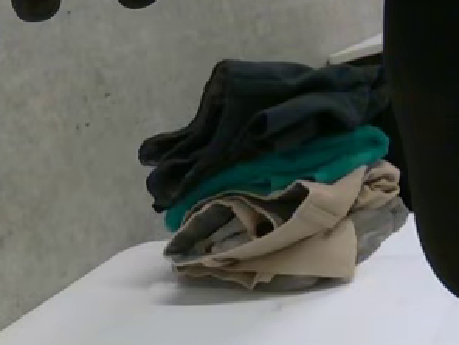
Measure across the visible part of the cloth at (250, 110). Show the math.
True span ≈ 24.5 cm
Edges: (140, 158), (352, 67)
Apparent span = sqrt((352 - 140)^2 + (158 - 67)^2) = 231 px
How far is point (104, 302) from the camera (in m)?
0.775
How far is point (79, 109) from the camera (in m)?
0.959
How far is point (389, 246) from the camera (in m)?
0.649
